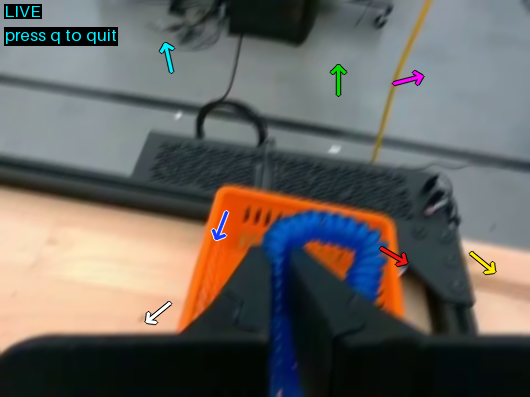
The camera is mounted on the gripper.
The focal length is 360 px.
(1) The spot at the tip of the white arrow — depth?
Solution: Around 23 cm
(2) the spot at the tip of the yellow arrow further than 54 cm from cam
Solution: No
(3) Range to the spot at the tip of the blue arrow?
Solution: Around 22 cm
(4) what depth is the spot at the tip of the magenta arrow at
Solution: Around 218 cm
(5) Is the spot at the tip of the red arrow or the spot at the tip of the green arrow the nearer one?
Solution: The spot at the tip of the red arrow
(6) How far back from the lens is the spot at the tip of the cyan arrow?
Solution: Around 198 cm
